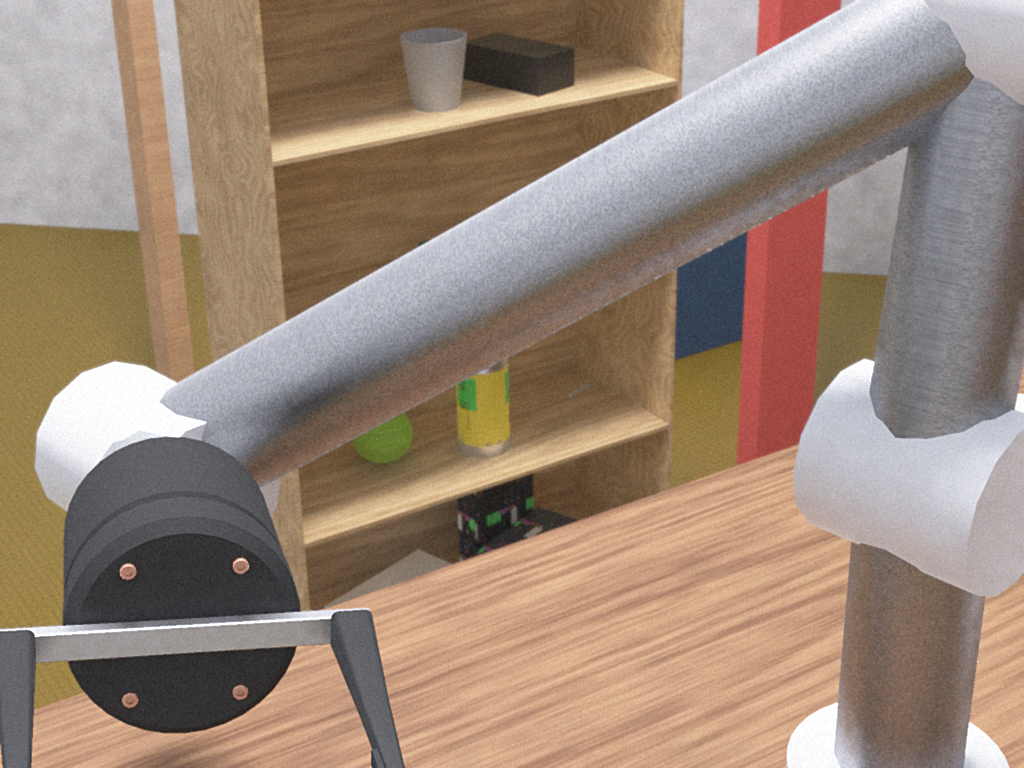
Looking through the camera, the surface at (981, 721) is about 0.739 metres away.
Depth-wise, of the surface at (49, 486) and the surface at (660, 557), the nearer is the surface at (49, 486).
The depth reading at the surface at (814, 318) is 2.608 metres.
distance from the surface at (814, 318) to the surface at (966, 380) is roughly 2.070 metres
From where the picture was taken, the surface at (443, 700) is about 0.760 metres away.
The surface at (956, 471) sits 0.566 metres from the camera.
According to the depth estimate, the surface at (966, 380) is 0.566 metres from the camera.
